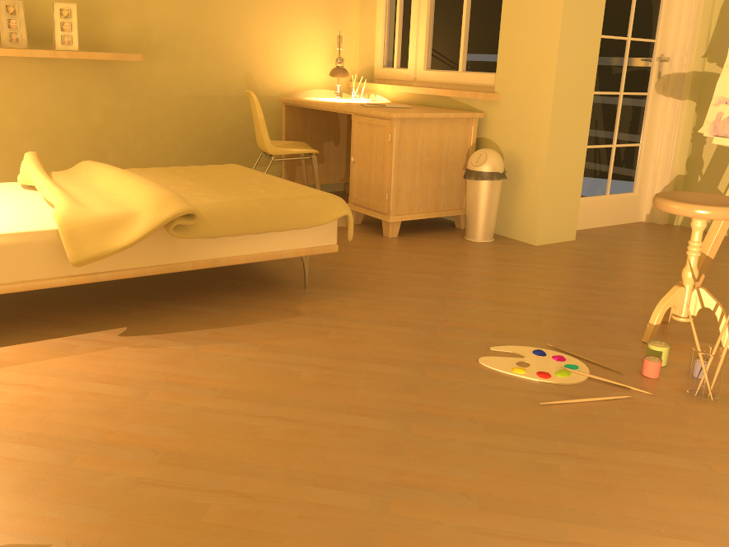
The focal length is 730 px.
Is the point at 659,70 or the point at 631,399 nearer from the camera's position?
the point at 631,399

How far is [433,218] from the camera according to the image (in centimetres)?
490

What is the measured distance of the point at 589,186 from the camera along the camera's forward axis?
4715mm

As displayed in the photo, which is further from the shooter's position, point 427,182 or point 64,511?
point 427,182

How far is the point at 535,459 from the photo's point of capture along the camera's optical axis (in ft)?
6.30

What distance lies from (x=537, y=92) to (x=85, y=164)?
96.1 inches

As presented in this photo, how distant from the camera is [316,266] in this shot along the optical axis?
3.64 m

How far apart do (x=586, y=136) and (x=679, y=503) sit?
9.55 ft

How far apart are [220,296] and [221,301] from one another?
0.06 meters

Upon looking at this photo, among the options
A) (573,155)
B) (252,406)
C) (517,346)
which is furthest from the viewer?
(573,155)

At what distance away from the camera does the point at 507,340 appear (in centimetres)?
276

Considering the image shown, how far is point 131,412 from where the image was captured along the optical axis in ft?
6.84

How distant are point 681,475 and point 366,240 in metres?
2.57

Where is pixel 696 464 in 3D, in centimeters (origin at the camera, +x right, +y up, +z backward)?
(88, -51, -193)

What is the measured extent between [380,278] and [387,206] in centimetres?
91

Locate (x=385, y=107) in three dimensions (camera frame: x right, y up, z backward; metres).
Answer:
(0.13, 1.03, -4.54)

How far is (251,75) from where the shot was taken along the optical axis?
5140 millimetres

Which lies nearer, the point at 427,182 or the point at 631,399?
the point at 631,399

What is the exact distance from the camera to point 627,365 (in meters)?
2.57

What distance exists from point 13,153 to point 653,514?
410cm

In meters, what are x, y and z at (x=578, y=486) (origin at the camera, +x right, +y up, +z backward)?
(0.53, -0.53, -1.80)

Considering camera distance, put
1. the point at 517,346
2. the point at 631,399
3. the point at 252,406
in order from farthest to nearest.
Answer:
the point at 517,346, the point at 631,399, the point at 252,406

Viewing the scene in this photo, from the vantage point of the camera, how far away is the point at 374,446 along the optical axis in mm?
1954
